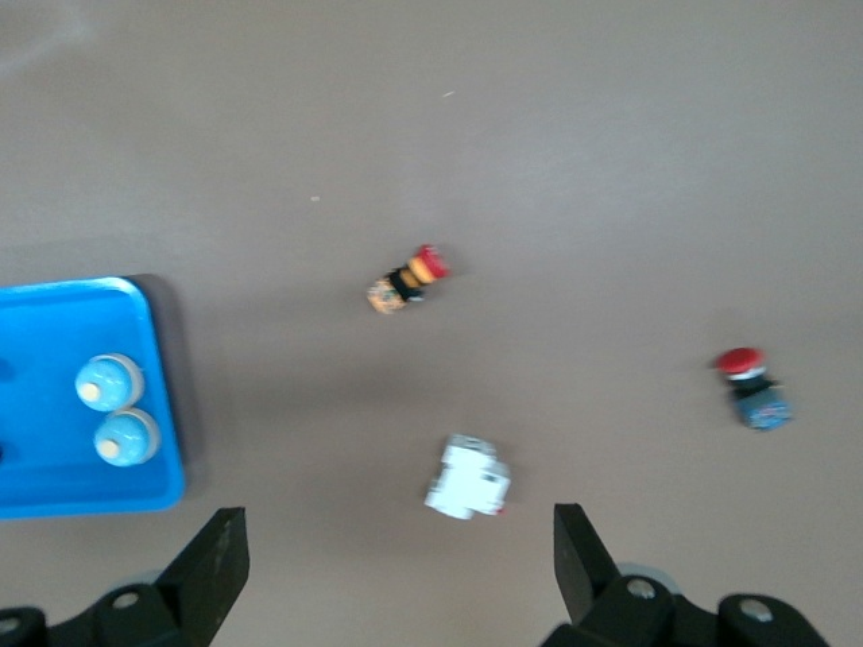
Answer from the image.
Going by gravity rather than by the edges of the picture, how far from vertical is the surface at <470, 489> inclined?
around 88°
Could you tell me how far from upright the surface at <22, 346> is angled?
around 89°
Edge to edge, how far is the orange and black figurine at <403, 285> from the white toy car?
around 5.6in
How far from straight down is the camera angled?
around 12°
